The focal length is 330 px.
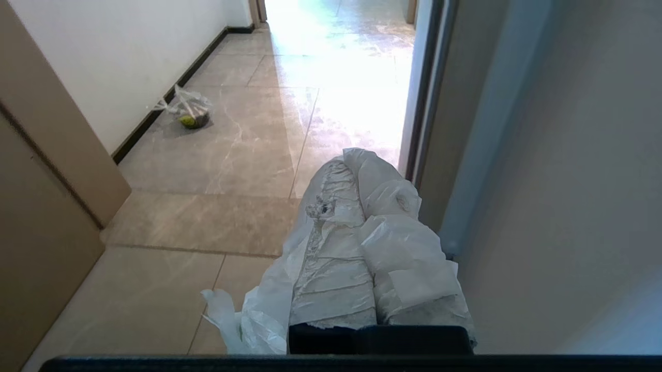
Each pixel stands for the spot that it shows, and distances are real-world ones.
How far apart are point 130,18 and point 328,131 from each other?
3.267 ft

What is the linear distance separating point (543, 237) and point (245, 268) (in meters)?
0.802

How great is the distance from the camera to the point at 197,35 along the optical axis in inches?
79.81

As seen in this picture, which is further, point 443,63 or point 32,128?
point 32,128

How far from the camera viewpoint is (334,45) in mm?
2210

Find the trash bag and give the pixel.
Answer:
(269, 305)

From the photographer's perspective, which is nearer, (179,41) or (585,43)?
(585,43)

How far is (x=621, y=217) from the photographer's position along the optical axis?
359 millimetres

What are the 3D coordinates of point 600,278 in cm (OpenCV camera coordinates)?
(31.6, 10.5, 38.8)

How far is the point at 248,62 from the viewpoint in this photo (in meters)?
2.074

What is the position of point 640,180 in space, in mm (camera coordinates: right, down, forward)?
(315, -9, 336)

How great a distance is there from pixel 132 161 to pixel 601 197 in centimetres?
156.4

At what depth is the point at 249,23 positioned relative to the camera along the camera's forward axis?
7.820ft

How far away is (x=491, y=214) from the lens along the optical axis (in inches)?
27.85

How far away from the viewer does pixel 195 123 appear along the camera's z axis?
154.5 centimetres

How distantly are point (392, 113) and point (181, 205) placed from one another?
1020 mm

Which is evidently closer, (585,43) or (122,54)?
(585,43)

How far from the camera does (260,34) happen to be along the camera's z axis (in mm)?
2390
